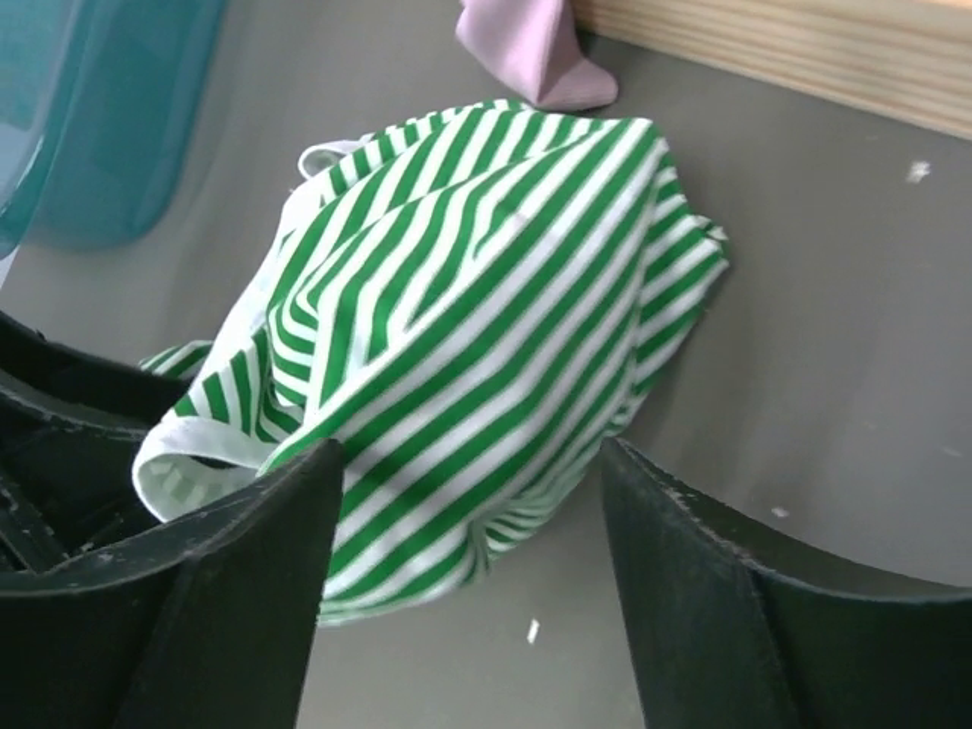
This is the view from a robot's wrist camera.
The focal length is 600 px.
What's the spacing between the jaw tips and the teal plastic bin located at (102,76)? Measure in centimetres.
31.8 cm
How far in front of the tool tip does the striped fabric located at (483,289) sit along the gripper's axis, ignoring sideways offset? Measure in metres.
0.031 m
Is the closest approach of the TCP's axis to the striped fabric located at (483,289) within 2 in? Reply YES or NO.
YES
